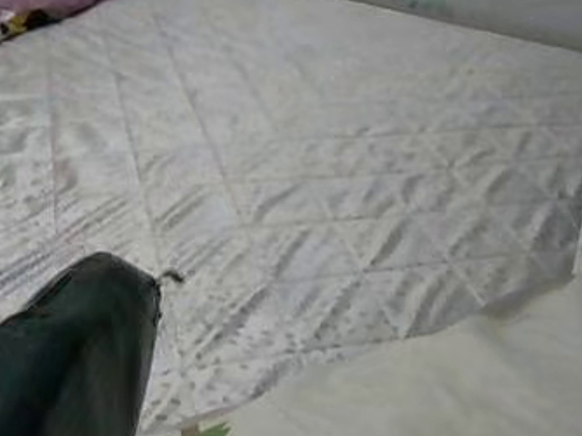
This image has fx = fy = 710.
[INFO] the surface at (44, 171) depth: 34.6 inches
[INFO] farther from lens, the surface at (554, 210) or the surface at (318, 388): the surface at (554, 210)
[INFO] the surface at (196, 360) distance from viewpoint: 24.4 inches
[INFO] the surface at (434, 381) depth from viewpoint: 15.8 inches
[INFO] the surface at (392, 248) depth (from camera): 30.2 inches
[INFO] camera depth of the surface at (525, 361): 16.0 inches
